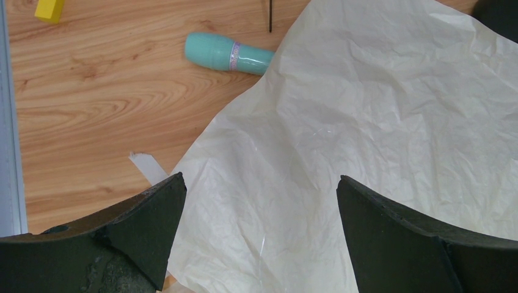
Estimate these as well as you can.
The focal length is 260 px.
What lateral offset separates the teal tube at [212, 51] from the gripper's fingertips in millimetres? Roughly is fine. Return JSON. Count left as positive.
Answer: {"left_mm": 64}
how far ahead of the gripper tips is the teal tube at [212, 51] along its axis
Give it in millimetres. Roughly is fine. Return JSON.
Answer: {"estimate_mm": 226}
